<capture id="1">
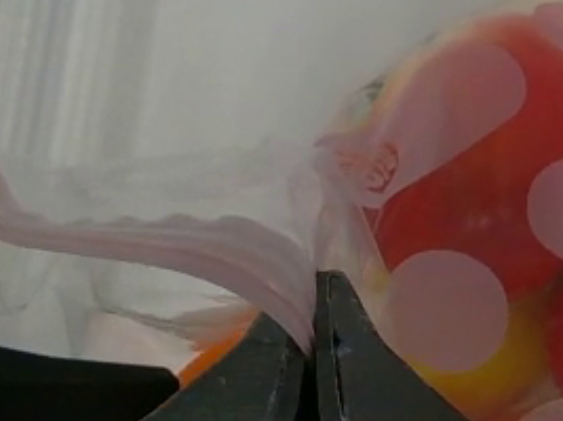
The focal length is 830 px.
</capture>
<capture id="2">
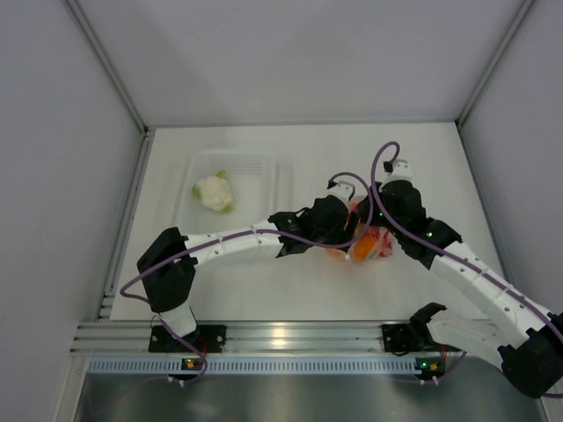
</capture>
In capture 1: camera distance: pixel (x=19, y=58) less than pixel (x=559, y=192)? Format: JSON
{"result": false}
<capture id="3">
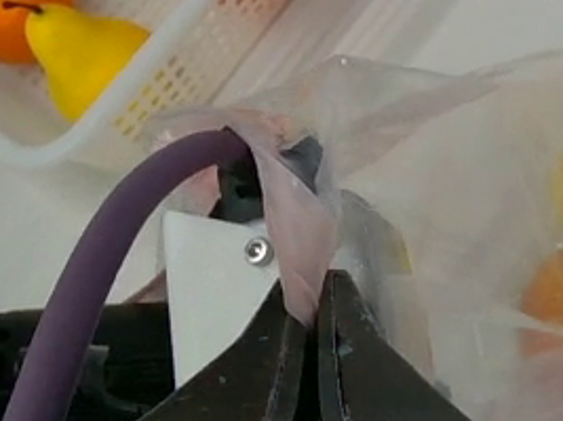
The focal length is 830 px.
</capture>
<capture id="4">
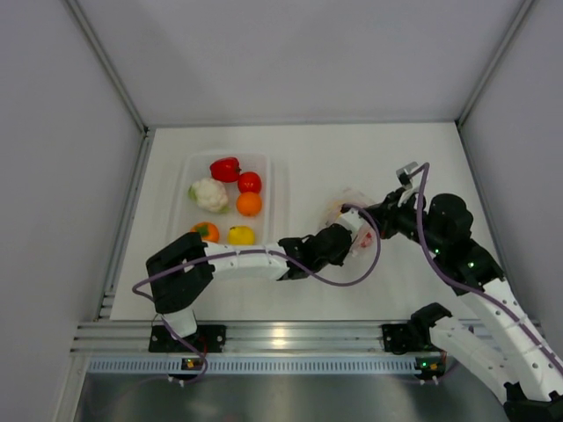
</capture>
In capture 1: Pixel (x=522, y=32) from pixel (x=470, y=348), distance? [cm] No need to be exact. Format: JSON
{"result_cm": 9}
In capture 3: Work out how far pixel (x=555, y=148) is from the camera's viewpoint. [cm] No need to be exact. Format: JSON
{"result_cm": 34}
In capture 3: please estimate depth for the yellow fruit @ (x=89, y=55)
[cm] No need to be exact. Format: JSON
{"result_cm": 46}
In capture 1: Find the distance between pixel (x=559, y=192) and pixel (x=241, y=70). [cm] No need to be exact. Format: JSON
{"result_cm": 20}
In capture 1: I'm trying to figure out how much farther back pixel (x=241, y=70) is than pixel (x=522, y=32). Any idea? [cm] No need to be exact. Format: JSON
{"result_cm": 15}
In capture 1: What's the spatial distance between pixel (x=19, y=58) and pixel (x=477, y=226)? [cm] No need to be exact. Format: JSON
{"result_cm": 30}
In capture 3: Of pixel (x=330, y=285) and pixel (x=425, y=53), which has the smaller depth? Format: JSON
{"result": "pixel (x=330, y=285)"}
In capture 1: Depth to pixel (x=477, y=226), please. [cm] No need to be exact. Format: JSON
{"result_cm": 19}
